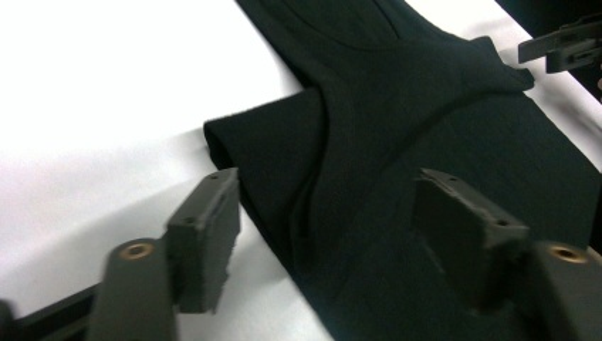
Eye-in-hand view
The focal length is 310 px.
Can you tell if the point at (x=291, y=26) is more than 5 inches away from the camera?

Yes.

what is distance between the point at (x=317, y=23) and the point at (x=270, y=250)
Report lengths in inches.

Taking depth into account, the point at (x=317, y=23) and the point at (x=270, y=250) are 7.1 inches apart.

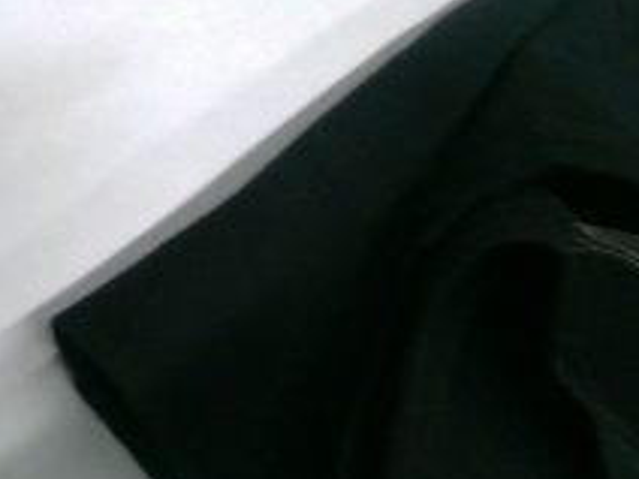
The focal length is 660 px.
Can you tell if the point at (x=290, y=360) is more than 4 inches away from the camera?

Yes.

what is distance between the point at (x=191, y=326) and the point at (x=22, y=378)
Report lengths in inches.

Taking depth into account, the point at (x=191, y=326) and the point at (x=22, y=378) are 1.3 inches apart.

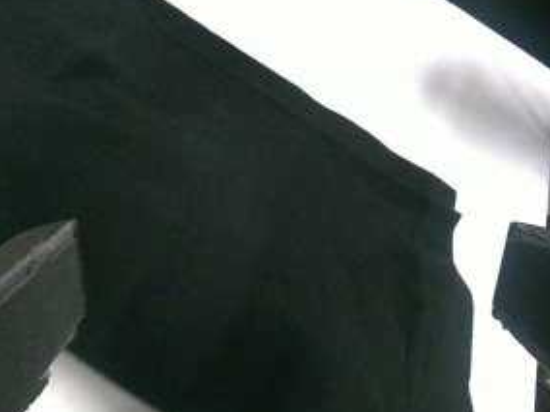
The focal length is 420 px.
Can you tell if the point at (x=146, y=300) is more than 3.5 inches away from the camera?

Yes.

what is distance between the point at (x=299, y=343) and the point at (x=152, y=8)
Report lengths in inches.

Taking depth into account, the point at (x=299, y=343) and the point at (x=152, y=8) are 7.9 inches apart.

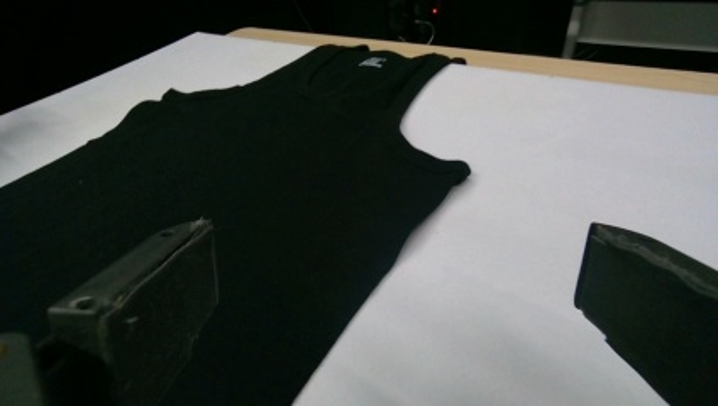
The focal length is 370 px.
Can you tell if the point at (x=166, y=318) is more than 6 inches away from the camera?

No.

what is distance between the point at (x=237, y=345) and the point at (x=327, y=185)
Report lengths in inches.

Taking depth into account, the point at (x=237, y=345) and the point at (x=327, y=185) are 5.2 inches apart.

